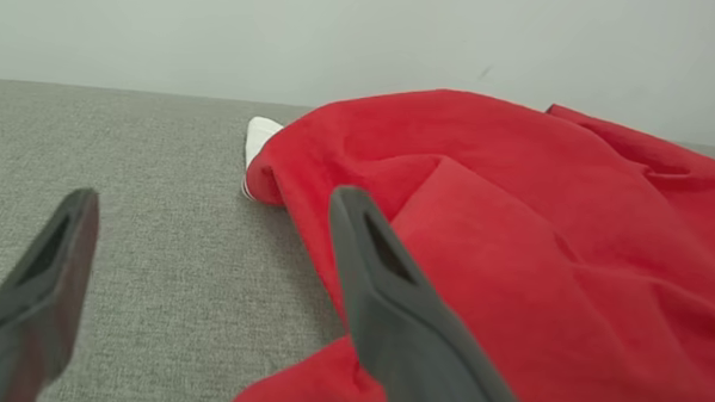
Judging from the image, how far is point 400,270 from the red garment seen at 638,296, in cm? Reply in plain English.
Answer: Around 18.0 cm, point to point.
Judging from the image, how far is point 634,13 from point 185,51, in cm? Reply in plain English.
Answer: Around 46.2 cm, point to point.
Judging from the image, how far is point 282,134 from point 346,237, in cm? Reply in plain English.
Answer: Around 18.8 cm, point to point.
